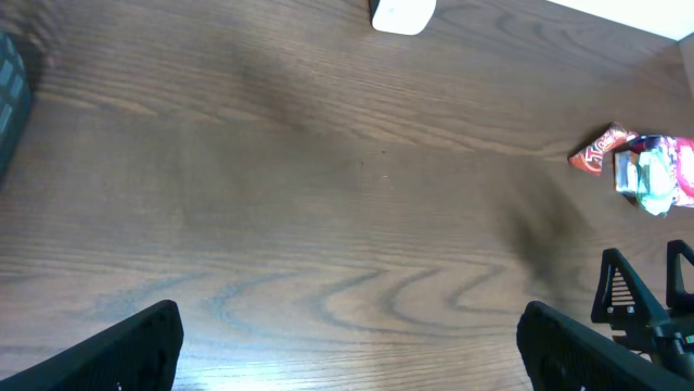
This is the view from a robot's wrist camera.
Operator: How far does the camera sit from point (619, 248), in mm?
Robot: 613 mm from the camera.
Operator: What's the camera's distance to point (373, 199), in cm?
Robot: About 48.1 cm.
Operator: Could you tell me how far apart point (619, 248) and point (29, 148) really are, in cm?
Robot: My estimate is 85.9 cm.
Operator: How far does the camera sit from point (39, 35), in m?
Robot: Looks like 0.394 m.
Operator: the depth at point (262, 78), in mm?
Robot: That's 469 mm.
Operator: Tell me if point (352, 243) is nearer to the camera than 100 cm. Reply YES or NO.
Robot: YES.
